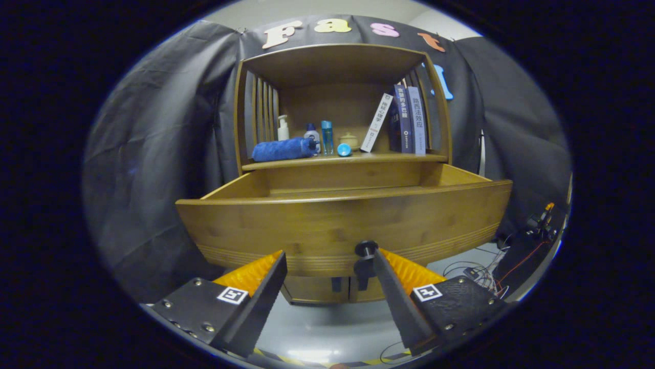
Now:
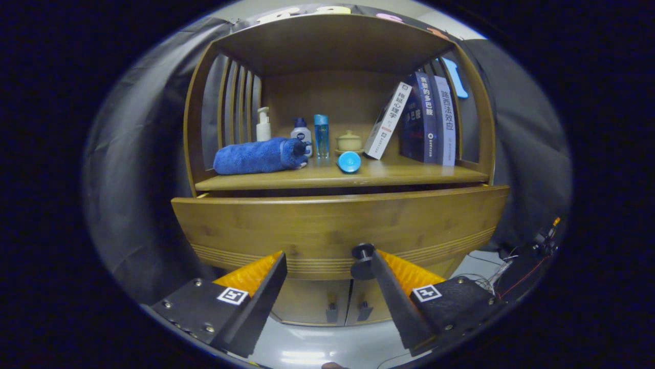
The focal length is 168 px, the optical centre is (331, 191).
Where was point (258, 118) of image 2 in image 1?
[278, 123]
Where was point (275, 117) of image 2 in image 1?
[291, 122]
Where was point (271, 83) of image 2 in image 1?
[286, 94]
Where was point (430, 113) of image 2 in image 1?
[405, 115]
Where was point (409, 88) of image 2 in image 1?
[391, 97]
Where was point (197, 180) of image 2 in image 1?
[243, 164]
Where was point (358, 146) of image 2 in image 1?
[355, 144]
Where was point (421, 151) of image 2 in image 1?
[400, 144]
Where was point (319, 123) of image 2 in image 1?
[325, 127]
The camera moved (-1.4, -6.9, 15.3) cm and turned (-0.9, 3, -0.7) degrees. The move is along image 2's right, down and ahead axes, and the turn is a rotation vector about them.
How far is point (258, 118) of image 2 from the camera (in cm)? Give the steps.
Match in image 1: (278, 123)
Lens distortion: too large to triangulate
Depth by eye ≈ 43.8 cm
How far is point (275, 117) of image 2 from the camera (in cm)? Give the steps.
Match in image 1: (291, 122)
Lens distortion: too large to triangulate
Depth by eye ≈ 50.8 cm
